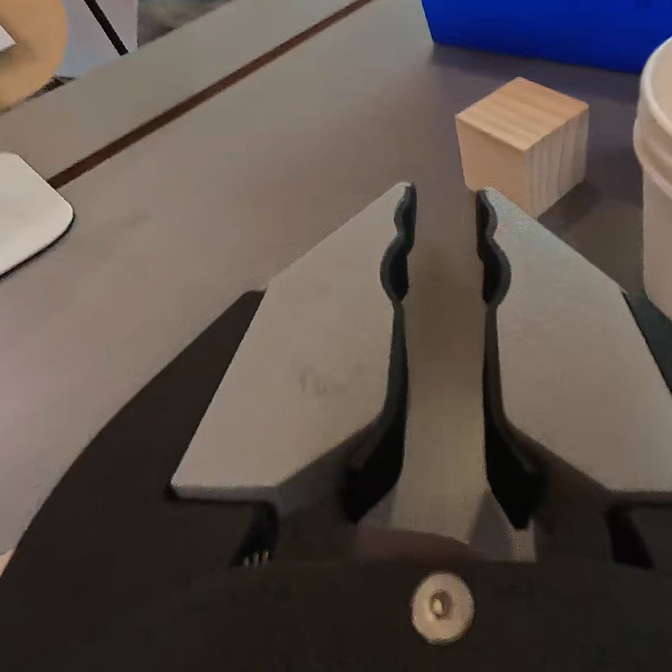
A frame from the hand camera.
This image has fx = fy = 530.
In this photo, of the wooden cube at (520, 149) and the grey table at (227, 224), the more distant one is the grey table.
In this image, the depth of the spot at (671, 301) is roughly 15.3 centimetres.
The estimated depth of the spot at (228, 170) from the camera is 38.0 centimetres.
